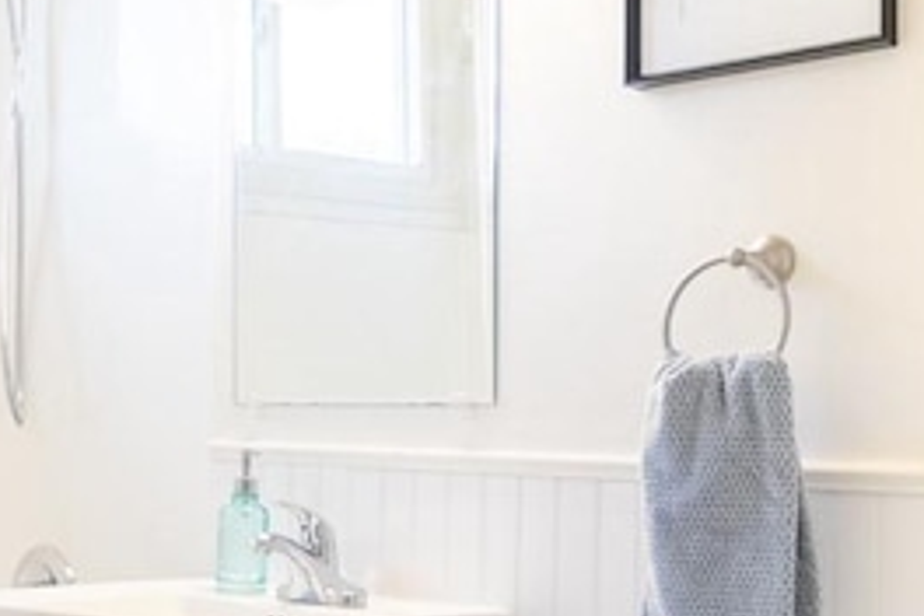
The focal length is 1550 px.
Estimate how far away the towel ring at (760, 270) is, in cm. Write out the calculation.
Edges: (662, 311), (791, 311)
Actual span ~ 14.8 cm
Apparent span = 791 - 662 = 129 px
Depth = focal length * actual span / apparent span = 1550 * 14.8 / 129 = 177.8 cm
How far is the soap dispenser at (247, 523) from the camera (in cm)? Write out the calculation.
Edges: (247, 453), (237, 595)
Actual span ~ 20.6 cm
Apparent span = sqrt((247 - 237)**2 + (595 - 453)**2) = 142 px
Depth = focal length * actual span / apparent span = 1550 * 20.6 / 142 = 224.9 cm
